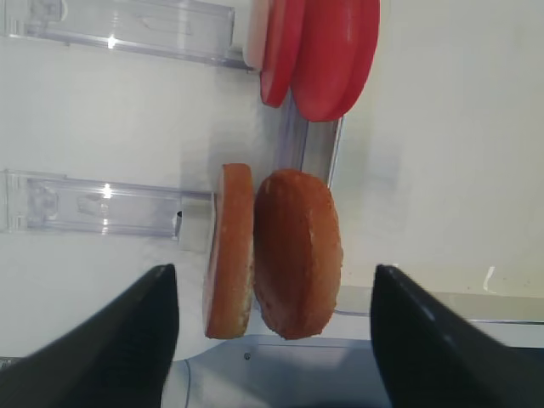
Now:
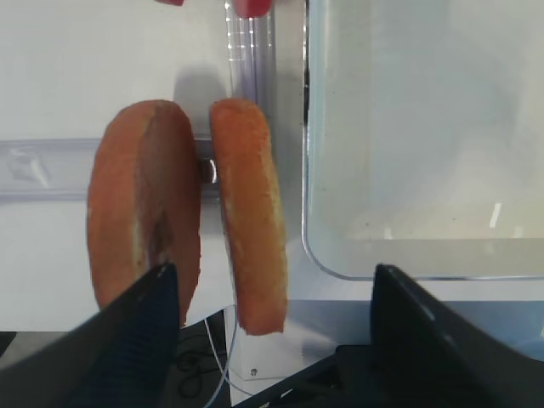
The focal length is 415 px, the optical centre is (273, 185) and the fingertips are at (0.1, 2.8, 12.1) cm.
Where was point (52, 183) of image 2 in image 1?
[112, 218]
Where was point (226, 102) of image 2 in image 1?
[295, 171]
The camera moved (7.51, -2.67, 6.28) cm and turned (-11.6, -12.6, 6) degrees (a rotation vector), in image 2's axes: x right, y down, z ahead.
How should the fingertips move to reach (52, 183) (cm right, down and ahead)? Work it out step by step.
Match in image 1: (112, 218)
Lens distortion: small
Corrected for the turn = (112, 218) rotated by (11.6, 12.6, -6) degrees = (210, 145)
Shift in x = 210 − 52 = 158 px
Pixels from centre = 210 − 273 = -63 px
Depth = (focal length × move right − pixels from centre × move ahead) / shift = (415 × 7.51 − (-63) × 6.28) / 158 = (3116.65 − (-395.64)) / 158 = 3512.29 / 158 = 22.2 cm
Right of the camera ≈ -11.6 cm
Down from the camera ≈ -0.1 cm
Offset = (right, down, depth) − fingertips = (-11.6, -0.1, 22.2) − (0.1, 2.8, 12.1) = (-11.7, -2.9, 10.1) cm
If I closed now, would that point be between the fingertips? no
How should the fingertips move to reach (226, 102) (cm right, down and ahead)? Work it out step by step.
Match in image 1: (295, 171)
Lens distortion: small
Corrected for the turn = (295, 171) rotated by (11.6, 12.6, -6) degrees = (385, 75)
Shift in x = 385 − 226 = 159 px
Pixels from centre = 385 − 273 = 112 px
Depth = (focal length × move right − pixels from centre × move ahead) / shift = (415 × 7.51 − 112 × 6.28) / 159 = (3116.65 − 703.36) / 159 = 2413.29 / 159 = 15.2 cm
Right of the camera = (x − centre x) × depth / focal length = (226 − 273) × 15.2 / 415 = -1.7 cm
Down from the camera = (y − centre y) × depth / focal length = (102 − 185) × 15.2 / 415 = -3.0 cm
Offset = (right, down, depth) − fingertips = (-1.7, -3.0, 15.2) − (0.1, 2.8, 12.1) = (-1.8, -5.8, 3.1) cm
If I closed now, would that point be between the fingertips? no
